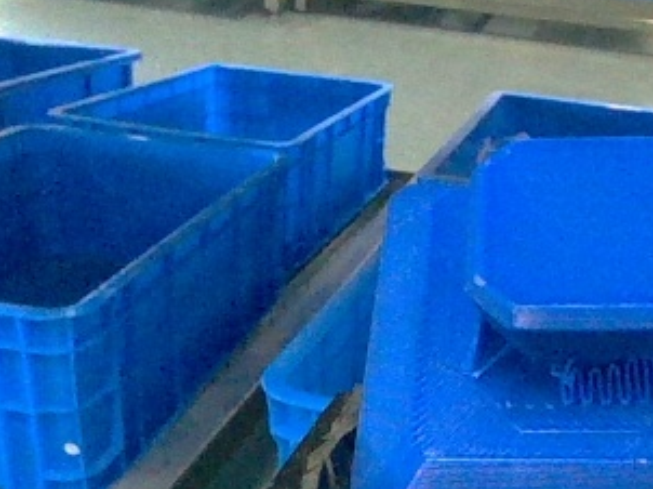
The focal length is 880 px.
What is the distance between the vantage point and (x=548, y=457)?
0.228ft

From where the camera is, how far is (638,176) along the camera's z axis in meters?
0.077

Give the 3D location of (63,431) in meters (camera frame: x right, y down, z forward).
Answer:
(-0.171, 0.125, 0.626)

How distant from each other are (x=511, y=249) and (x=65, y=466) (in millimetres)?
615

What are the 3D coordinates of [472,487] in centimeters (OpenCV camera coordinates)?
(1.2, 2.0, 7.1)

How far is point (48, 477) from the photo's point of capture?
0.637 meters

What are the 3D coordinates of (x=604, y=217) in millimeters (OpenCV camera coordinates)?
(24, -2, 73)

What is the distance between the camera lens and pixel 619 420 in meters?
0.070

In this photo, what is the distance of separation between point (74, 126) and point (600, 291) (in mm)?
1033

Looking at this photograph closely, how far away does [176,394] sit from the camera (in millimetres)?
752

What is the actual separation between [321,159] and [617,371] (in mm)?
1030

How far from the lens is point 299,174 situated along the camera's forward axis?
103.9cm

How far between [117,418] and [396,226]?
1.968 ft

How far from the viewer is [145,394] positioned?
0.693m

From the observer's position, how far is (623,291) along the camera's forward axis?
67mm

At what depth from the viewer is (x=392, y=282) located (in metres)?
0.087
